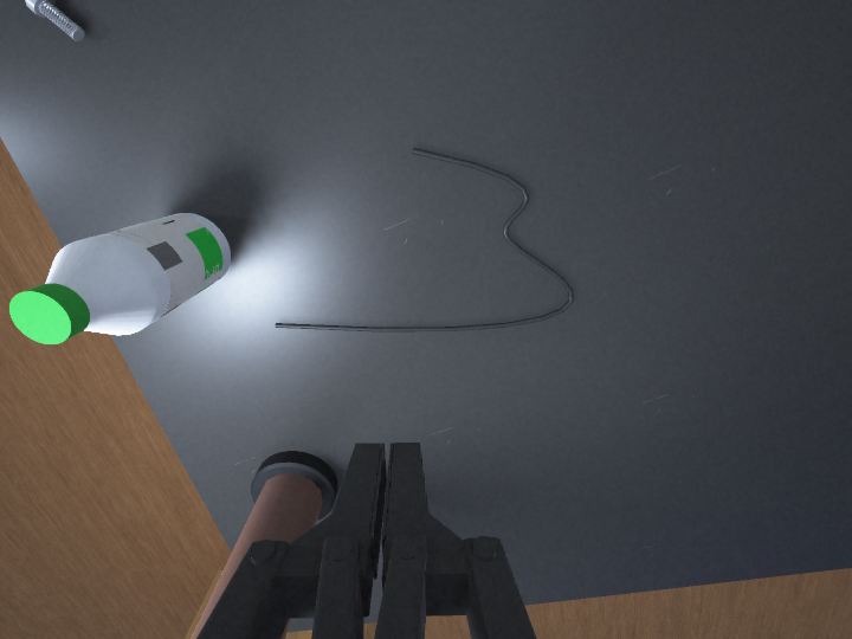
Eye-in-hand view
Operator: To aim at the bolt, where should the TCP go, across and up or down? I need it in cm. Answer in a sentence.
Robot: Adjust 23.5 centimetres to the left and 15.5 centimetres up.
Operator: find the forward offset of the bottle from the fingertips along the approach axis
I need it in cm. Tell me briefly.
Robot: 14.0 centimetres or so.
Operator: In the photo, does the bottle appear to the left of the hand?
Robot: Yes.
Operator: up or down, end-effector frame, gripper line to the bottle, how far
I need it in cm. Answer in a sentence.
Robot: The bottle is 0.7 centimetres up.
